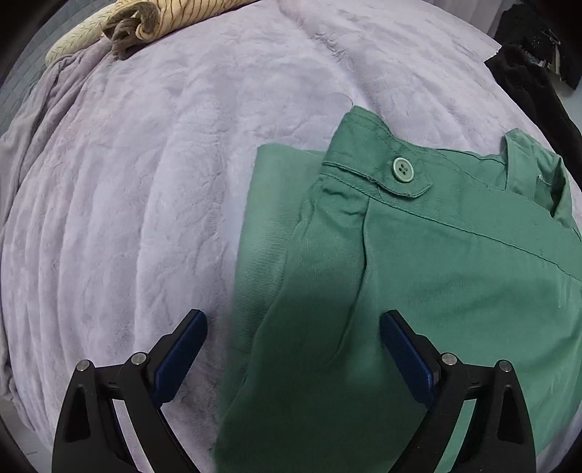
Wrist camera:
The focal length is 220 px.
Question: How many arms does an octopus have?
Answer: Eight

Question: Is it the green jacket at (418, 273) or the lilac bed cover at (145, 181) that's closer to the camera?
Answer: green jacket

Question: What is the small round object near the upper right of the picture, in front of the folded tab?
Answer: A button

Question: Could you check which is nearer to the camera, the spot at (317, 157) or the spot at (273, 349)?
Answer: spot at (273, 349)

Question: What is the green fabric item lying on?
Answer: A pale lavender cover

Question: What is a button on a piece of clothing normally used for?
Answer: Fastening fabric together

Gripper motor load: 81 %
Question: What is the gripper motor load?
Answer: The gripper motor load is 81 %.

